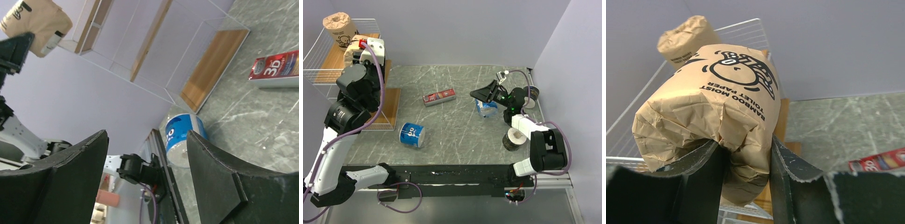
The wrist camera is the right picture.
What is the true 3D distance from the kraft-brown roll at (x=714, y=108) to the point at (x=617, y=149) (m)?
around 0.29 metres
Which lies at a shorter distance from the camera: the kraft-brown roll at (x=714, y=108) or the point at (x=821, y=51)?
the kraft-brown roll at (x=714, y=108)
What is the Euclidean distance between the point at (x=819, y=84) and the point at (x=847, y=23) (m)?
around 0.26 metres
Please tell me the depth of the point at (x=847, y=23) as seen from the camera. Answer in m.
around 0.53 metres
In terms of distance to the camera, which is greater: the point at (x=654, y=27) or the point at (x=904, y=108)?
the point at (x=904, y=108)
